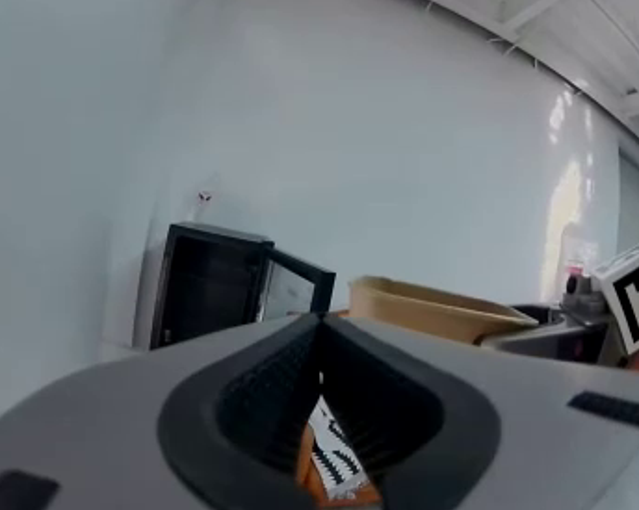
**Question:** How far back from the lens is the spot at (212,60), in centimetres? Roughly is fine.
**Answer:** The spot at (212,60) sits about 117 centimetres away.

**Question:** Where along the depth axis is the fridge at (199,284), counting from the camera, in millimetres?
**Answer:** Maybe 1109 millimetres.

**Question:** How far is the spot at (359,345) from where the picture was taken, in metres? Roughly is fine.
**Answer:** Roughly 0.09 metres from the viewpoint.

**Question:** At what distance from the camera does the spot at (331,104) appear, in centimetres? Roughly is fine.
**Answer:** Roughly 136 centimetres.

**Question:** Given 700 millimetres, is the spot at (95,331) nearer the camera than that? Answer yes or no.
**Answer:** No.

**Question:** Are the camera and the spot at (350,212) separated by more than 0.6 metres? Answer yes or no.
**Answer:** Yes.

